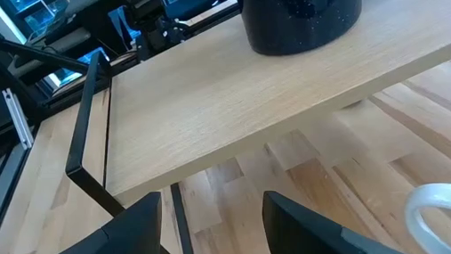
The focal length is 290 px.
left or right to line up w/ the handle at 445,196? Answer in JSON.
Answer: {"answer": "right"}
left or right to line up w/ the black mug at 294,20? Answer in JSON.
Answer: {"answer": "right"}
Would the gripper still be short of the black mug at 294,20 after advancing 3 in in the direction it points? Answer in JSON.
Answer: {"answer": true}
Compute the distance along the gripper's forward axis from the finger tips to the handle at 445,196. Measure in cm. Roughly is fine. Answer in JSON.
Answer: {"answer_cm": 4}
